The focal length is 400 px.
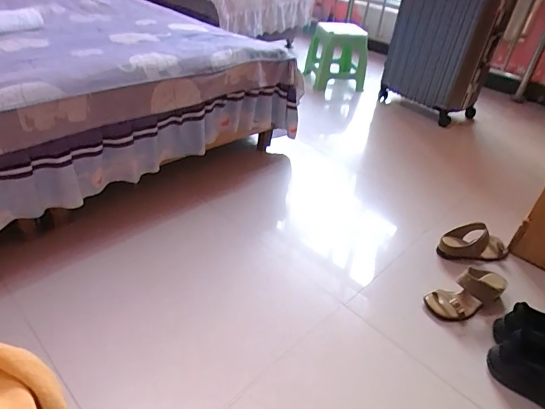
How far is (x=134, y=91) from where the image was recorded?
41.02 inches

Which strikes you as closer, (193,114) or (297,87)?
(193,114)

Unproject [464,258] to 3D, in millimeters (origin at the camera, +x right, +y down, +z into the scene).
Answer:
(581, 164, 1199)

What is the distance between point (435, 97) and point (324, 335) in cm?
155.3

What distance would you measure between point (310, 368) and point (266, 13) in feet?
8.10

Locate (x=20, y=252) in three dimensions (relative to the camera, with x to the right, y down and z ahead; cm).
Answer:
(-65.4, 12.5, 102.9)

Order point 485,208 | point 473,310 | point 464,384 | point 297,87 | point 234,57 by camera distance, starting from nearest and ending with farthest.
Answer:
point 464,384, point 473,310, point 234,57, point 297,87, point 485,208

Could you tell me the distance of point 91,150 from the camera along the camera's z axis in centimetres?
102.6

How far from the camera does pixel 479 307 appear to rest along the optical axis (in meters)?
1.04

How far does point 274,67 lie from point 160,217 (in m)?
0.63

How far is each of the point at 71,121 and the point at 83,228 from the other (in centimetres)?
30.9

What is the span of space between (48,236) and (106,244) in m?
0.15

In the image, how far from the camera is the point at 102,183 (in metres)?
1.09

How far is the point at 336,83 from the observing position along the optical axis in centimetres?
244.4

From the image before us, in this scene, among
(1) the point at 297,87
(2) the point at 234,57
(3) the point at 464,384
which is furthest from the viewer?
(1) the point at 297,87

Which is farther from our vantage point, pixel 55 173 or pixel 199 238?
pixel 199 238

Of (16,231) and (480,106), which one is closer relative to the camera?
(16,231)

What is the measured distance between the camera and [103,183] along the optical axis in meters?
1.10

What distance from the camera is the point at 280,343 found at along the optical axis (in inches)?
35.78

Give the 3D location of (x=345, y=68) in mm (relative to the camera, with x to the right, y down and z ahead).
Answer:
(442, -829, 2417)

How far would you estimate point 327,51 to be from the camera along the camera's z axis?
225.9cm

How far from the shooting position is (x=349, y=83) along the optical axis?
2.41 m

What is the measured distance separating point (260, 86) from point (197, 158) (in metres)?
0.33
